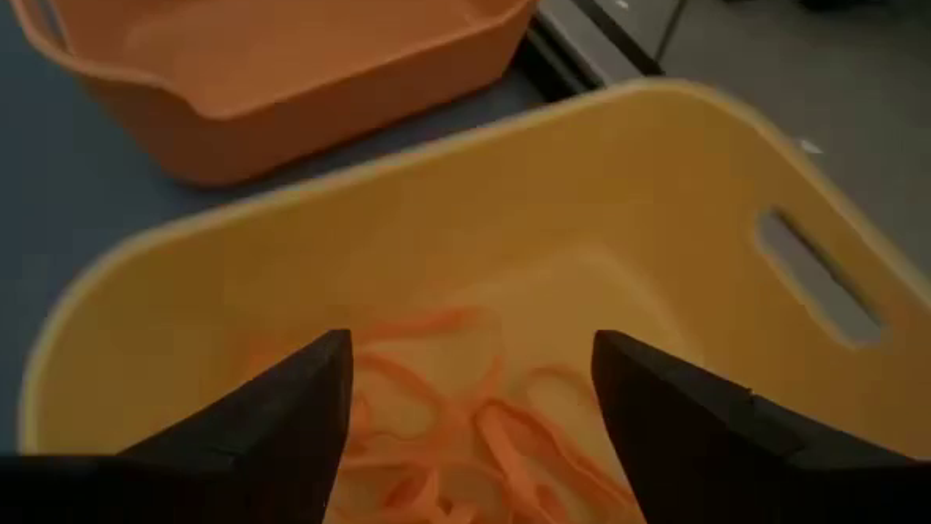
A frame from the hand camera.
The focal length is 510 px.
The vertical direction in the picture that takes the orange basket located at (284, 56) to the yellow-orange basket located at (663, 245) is down.
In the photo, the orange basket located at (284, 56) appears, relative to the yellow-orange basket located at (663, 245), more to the left.
